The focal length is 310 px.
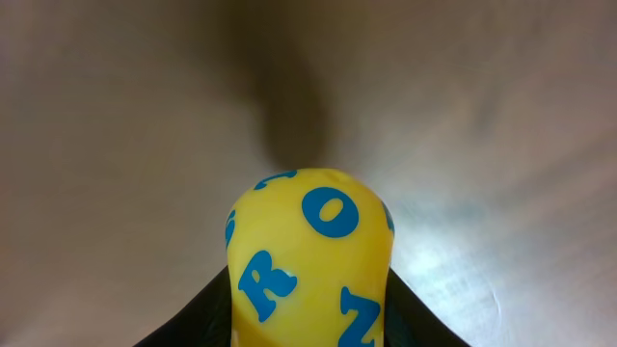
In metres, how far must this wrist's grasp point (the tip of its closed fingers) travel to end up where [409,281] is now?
0.100

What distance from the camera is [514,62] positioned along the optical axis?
13.4 centimetres

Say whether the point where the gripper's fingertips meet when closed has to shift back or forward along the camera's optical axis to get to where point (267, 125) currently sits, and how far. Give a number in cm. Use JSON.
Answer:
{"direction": "forward", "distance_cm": 5.7}

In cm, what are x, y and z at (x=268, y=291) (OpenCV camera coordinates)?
(-0.8, 2.7, 7.1)

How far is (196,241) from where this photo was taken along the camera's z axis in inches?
6.95

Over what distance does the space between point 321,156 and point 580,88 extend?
0.117 meters

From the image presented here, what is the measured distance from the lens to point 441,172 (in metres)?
0.151

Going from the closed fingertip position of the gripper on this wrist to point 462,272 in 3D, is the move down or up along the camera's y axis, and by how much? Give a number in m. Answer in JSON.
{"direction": "down", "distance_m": 0.019}

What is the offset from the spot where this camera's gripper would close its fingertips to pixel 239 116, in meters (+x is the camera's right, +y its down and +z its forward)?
(-0.032, -0.062, 0.057)

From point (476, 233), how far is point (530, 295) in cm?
5.0

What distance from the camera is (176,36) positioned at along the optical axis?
0.142 meters

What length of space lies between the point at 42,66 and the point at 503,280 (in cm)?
26.0

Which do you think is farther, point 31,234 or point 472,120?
point 31,234

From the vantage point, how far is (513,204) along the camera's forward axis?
15.3 cm

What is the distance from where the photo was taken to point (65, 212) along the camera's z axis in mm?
178

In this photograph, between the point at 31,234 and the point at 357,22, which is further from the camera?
the point at 31,234

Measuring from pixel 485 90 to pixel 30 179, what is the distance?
0.788ft

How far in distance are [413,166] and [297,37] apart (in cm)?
8.1

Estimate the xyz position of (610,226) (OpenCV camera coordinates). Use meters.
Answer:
(0.149, 0.026, 0.152)

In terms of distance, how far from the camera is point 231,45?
0.465 ft

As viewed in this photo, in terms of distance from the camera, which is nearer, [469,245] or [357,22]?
[357,22]

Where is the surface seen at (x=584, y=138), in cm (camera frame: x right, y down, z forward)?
(12.7, -1.5, 14.1)

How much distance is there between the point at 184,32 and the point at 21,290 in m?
0.198

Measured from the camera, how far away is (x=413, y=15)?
13.2 centimetres

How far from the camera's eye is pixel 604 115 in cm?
13.7

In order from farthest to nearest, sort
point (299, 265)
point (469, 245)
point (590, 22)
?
point (469, 245), point (590, 22), point (299, 265)

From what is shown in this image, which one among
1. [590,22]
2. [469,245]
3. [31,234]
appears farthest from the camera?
[31,234]
